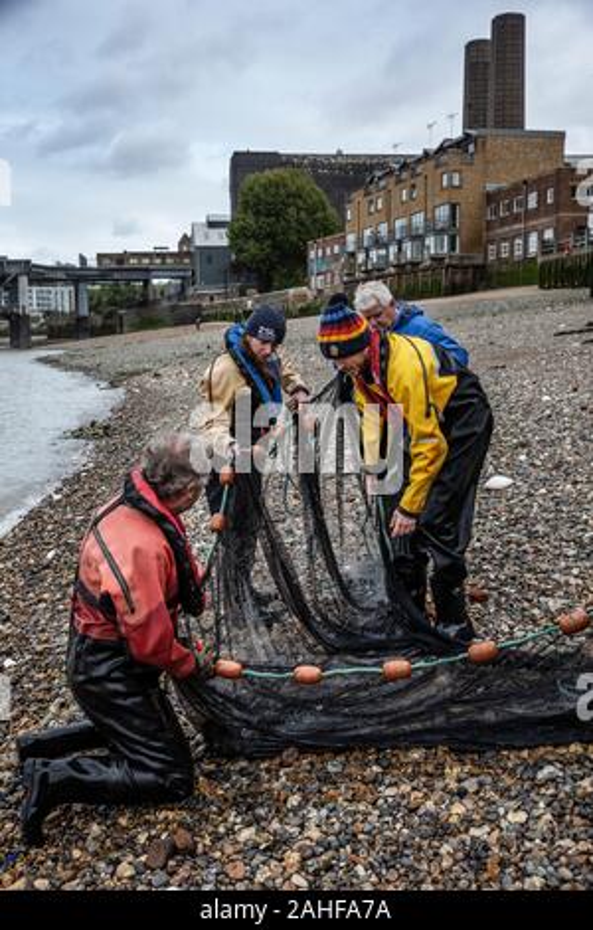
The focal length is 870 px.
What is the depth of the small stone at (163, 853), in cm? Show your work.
Endpoints: (161, 837), (161, 869)
Physical span ≈ 13.9 cm
Apparent span = 869 - 837 = 32 px
Depth = focal length · physical span / apparent span = 870 · 13.9 / 32 = 377.9 cm
